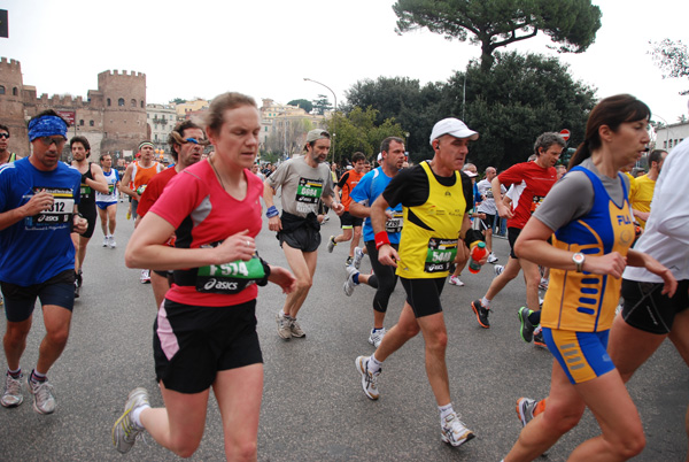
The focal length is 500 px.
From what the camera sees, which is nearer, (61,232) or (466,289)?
(61,232)

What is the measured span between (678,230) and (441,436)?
1.89m

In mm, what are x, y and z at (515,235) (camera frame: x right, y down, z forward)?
(2152, 51, 6332)

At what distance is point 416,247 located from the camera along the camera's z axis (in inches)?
140

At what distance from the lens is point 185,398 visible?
2252 mm

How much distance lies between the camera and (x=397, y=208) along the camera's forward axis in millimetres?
6082

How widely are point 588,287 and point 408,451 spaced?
1.57m

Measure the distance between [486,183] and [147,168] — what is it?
25.3ft

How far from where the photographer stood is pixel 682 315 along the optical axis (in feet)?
9.44

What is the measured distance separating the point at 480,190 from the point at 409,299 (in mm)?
9291

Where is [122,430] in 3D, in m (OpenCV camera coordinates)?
(-1.22, 1.09, 2.75)

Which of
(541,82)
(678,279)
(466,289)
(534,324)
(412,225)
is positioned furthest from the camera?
(541,82)

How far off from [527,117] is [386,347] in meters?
31.1

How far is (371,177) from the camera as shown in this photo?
594cm

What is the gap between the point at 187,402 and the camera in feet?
7.41

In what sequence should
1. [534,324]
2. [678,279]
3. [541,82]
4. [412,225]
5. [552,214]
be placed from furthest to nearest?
[541,82] > [534,324] > [412,225] > [678,279] > [552,214]

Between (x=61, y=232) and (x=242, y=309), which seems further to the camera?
(x=61, y=232)

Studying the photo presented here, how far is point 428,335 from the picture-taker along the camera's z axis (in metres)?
3.35

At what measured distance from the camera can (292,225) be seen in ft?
18.0

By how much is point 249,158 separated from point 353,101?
5159cm

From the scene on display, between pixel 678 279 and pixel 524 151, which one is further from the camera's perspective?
pixel 524 151

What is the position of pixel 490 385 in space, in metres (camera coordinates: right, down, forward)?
(1.22, 1.29, 4.19)

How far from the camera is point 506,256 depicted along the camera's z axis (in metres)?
11.0
